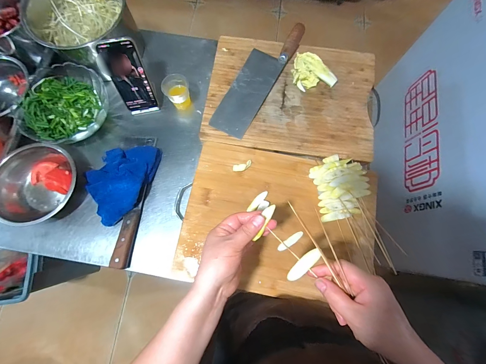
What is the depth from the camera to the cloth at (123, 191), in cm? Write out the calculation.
Edge pixels: (160, 150), (97, 213)
Actual size across the view ≈ 19.0 cm
Size in pixels = sqrt((160 - 97)^2 + (213 - 150)^2) = 89 px
Focal length ≈ 230 px
Depth = focal length * actual size / size in pixels = 230 * 19.0 / 89 = 49.1 cm
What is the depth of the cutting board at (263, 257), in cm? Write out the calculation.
Edge pixels: (185, 209), (374, 241)
Actual size across the view ≈ 39.0 cm
Size in pixels = sqrt((374 - 185)^2 + (241 - 209)^2) = 192 px
Depth = focal length * actual size / size in pixels = 230 * 39.0 / 192 = 46.7 cm
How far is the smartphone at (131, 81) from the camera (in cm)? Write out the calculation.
Edge pixels: (111, 38), (141, 113)
Actual size across the view ≈ 17.5 cm
Size in pixels = sqrt((141 - 111)^2 + (113 - 38)^2) = 81 px
Depth = focal length * actual size / size in pixels = 230 * 17.5 / 81 = 49.7 cm
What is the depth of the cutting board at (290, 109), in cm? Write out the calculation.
Edge pixels: (204, 108), (373, 129)
Actual size across the view ≈ 40.7 cm
Size in pixels = sqrt((373 - 204)^2 + (129 - 108)^2) = 170 px
Depth = focal length * actual size / size in pixels = 230 * 40.7 / 170 = 55.1 cm
